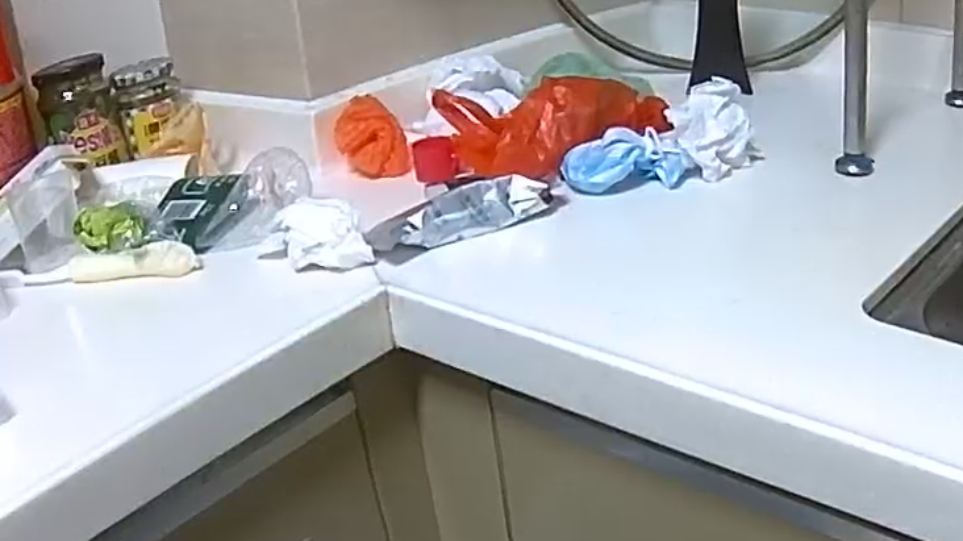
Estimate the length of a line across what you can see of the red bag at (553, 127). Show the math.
True span ≈ 14.7 cm
Endpoints: (455, 140), (666, 113)
Apparent span = √((666 - 455)² + (140 - 113)²) = 213 px
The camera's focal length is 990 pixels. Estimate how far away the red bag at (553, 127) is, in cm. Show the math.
Depth = focal length × true span / apparent span = 990 × 14.7 / 213 = 68.3 cm
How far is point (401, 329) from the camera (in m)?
0.55
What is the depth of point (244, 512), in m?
0.53
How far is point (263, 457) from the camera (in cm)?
52.8
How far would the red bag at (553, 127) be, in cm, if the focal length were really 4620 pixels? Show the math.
Depth = focal length × true span / apparent span = 4620 × 14.7 / 213 = 318.8 cm
